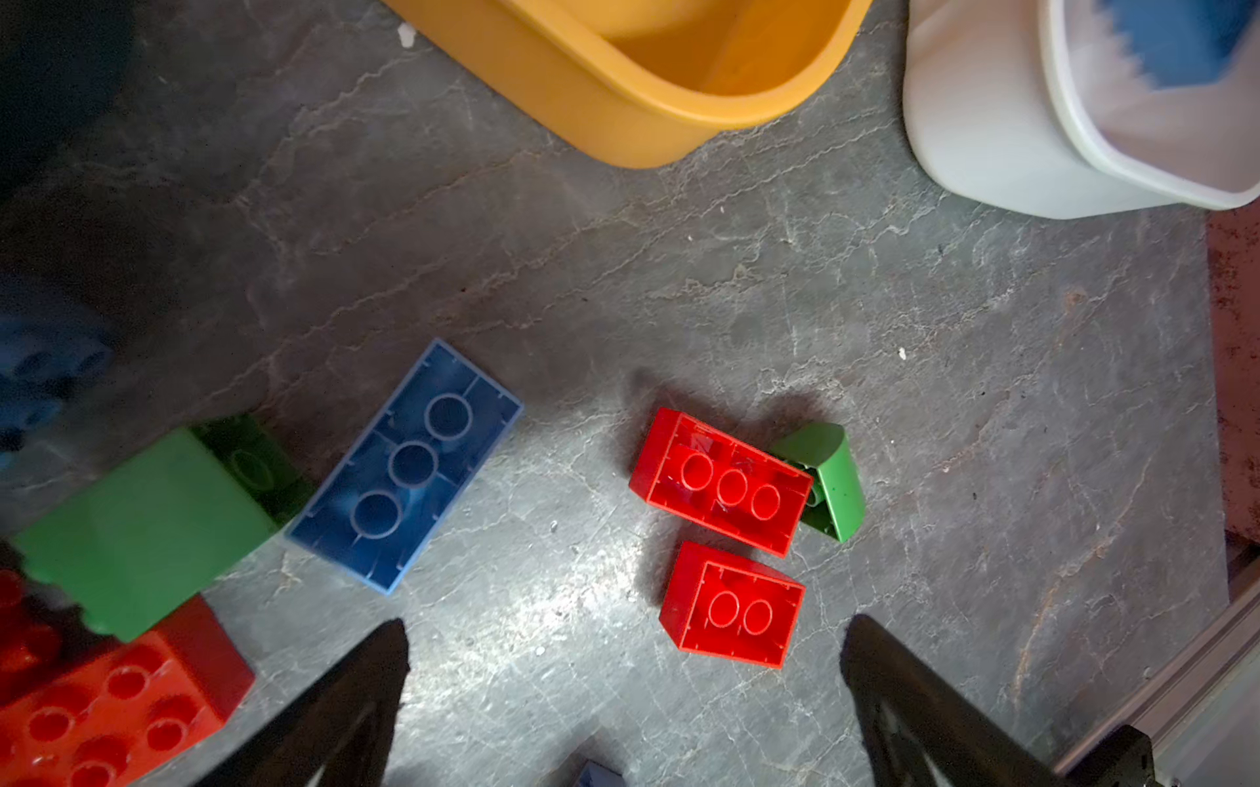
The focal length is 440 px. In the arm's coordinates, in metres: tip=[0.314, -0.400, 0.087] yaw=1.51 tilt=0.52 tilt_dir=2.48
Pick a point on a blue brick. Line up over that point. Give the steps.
Blue brick: pixel (369, 520)
Where the gripper would land: (557, 527)
Gap right in the picture: about -0.059 m
Gap up in the picture: about 0.013 m
Picture right, in the arm's axes = (cos(yaw), sin(yaw)) = (cos(1.51), sin(1.51)) = (0.061, 0.998)
Picture up, in the arm's axes = (-sin(yaw), cos(yaw)) = (-0.998, 0.061)
Move = gap right * picture right + gap up * picture up = -0.059 * (0.061, 0.998) + 0.013 * (-0.998, 0.061) = (-0.017, -0.058) m
Target = tip + move = (0.314, -0.400) + (-0.017, -0.058) = (0.297, -0.458) m
Distance to move = sqrt((-0.017)^2 + (-0.058)^2) = 0.060 m
Lined up before moving (within 0.02 m)? 0.060 >= 0.02, so no
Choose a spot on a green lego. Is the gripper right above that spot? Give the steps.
Green lego: pixel (816, 446)
Where the gripper would land: (557, 527)
Gap right in the picture: about 0.101 m
Gap up in the picture: about 0.026 m
Picture right, in the arm's axes = (cos(yaw), sin(yaw)) = (cos(1.51), sin(1.51)) = (0.061, 0.998)
Picture up, in the arm's axes = (-sin(yaw), cos(yaw)) = (-0.998, 0.061)
Move = gap right * picture right + gap up * picture up = 0.101 * (0.061, 0.998) + 0.026 * (-0.998, 0.061) = (-0.020, 0.102) m
Target = tip + move = (0.314, -0.400) + (-0.020, 0.102) = (0.294, -0.298) m
Distance to move = sqrt((-0.020)^2 + 0.102^2) = 0.104 m
Lined up (within 0.02 m)? 0.104 >= 0.02, so no
